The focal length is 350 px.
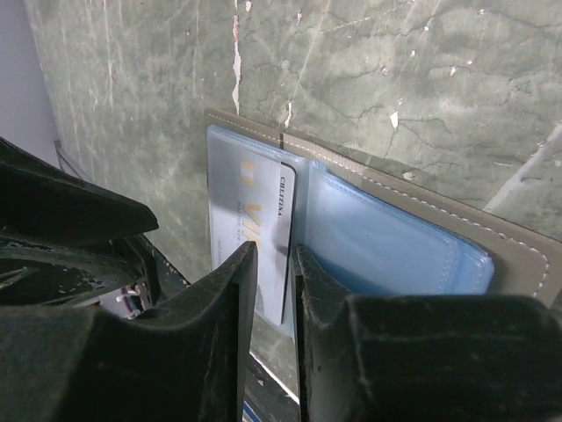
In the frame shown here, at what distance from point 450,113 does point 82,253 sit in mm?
149

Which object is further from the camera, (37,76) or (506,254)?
(37,76)

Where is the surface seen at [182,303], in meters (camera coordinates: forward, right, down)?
(0.082, -0.025, 0.023)

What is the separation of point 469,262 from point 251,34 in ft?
0.391

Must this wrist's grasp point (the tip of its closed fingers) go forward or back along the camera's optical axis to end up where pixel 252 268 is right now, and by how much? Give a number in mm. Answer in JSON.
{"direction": "back", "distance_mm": 33}

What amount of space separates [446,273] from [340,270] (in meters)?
0.044

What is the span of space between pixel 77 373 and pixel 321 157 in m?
0.111

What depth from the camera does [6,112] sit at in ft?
1.685

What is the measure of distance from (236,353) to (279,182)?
7.7 cm

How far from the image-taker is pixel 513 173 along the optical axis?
85 millimetres

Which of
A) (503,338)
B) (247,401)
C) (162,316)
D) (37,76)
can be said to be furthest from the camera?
(37,76)

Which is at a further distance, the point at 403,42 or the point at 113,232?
the point at 113,232

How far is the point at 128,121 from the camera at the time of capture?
285 millimetres

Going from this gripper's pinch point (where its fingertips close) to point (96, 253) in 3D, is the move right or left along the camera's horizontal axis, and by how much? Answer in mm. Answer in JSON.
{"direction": "left", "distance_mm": 80}

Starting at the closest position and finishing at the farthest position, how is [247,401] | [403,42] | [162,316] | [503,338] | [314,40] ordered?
[503,338] → [162,316] → [403,42] → [314,40] → [247,401]

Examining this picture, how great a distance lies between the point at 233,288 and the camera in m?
0.094

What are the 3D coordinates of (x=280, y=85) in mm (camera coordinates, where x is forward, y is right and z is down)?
(138, -3, -49)

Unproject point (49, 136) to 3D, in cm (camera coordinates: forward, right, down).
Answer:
(56.3, -39.3, -11.8)

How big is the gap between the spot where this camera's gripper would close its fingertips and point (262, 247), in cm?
1.7

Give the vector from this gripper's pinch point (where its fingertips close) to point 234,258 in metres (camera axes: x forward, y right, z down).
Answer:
(-0.029, -0.016, 0.001)

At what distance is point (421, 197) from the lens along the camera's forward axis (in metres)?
0.105

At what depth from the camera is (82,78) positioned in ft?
1.168

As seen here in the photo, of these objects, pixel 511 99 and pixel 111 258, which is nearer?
pixel 511 99

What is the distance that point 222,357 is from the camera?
6.7cm

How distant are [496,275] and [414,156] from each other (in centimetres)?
4.0

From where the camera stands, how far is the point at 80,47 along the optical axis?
0.328 meters

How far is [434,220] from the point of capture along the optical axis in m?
0.103
